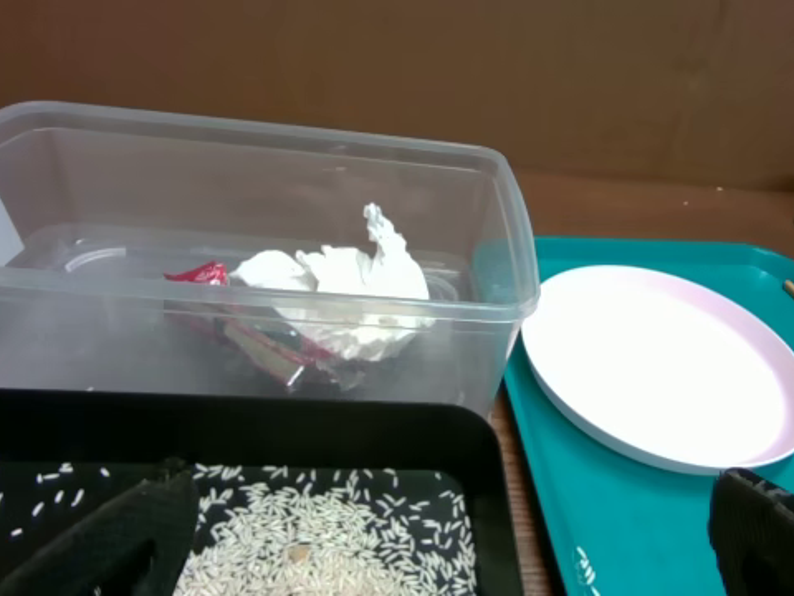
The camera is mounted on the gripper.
What's the lateral misalignment of the black tray at (22, 429) relative to the jaws?
A: 19.8cm right B: 19.8cm left
B
Teleop check — nudging the hand 8.2cm forward, would it still be short of the black tray at (22, 429)?
A: Yes B: No
A
